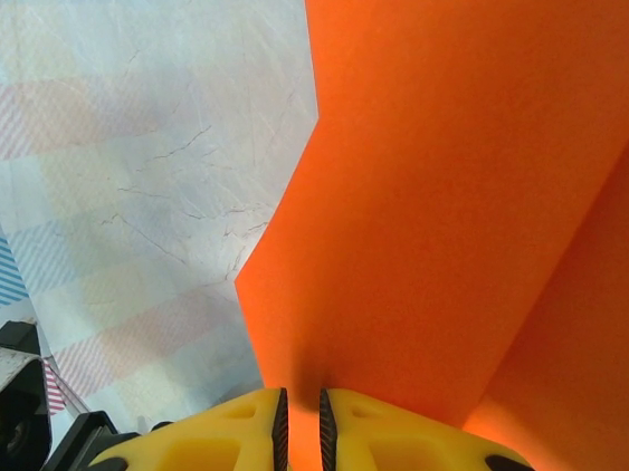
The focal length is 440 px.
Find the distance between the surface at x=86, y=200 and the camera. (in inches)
9.2
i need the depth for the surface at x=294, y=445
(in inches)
4.2
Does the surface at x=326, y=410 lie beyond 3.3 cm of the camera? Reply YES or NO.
YES
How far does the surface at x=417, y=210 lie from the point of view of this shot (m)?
0.081
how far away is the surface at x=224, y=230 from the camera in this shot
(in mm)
144
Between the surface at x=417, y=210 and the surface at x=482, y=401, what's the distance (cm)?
4.1
